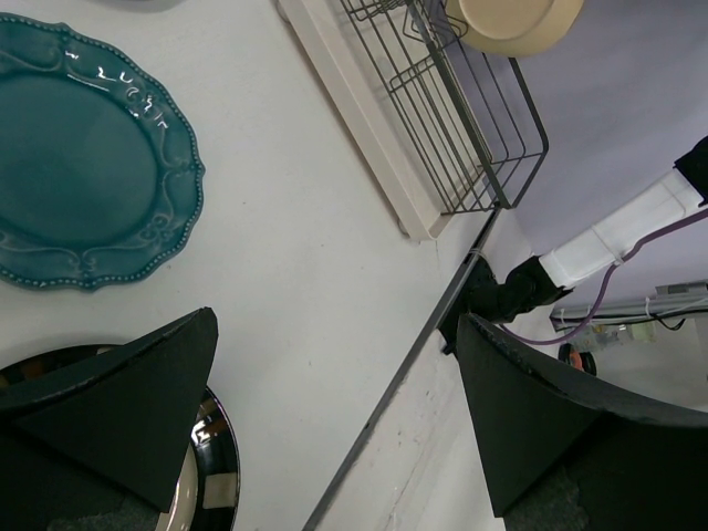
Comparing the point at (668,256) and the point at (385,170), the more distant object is the point at (668,256).
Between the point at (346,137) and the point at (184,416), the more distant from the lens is the point at (346,137).
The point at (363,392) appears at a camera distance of 518 millimeters.
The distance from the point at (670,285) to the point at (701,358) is 180 millimeters.
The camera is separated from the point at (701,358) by 881 millimeters.
